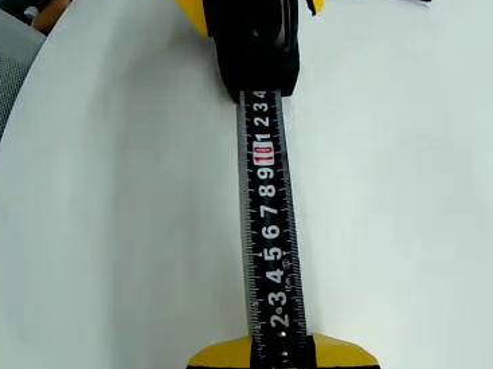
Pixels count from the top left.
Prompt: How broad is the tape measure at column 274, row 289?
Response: ~2.3 cm.

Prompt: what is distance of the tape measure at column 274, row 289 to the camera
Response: ~11.8 cm.

